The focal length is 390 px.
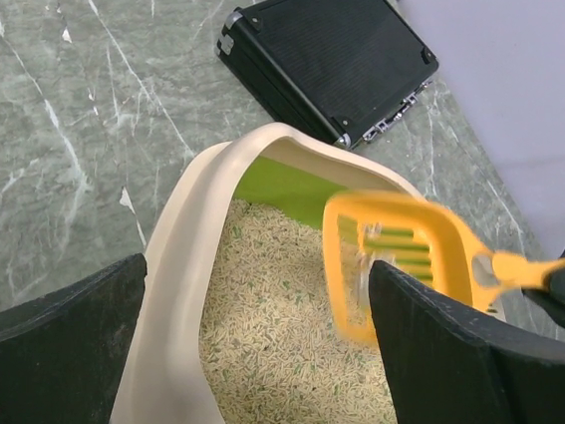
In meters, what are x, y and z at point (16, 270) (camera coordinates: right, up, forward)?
(-0.215, -0.047, 0.305)

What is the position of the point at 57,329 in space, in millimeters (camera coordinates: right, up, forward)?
(-52, -27, 87)

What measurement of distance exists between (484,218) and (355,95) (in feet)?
0.98

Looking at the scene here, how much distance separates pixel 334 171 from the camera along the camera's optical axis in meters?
0.34

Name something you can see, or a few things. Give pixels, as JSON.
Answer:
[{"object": "scoop", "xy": [393, 262]}]

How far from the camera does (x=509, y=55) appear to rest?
66.3cm

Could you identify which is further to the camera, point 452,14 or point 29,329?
point 452,14

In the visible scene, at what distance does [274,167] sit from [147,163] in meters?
0.14

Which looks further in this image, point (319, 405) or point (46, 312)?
point (319, 405)

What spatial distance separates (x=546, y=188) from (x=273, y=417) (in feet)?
1.97

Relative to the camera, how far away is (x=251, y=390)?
1.101 feet

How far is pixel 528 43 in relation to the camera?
638 mm

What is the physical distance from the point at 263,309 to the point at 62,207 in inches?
8.04

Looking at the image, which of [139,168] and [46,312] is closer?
[46,312]

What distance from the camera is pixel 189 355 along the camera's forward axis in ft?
0.67

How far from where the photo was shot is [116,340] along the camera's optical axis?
4.73 inches

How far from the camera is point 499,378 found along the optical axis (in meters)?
0.06

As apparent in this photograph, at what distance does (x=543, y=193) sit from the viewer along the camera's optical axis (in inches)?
26.39
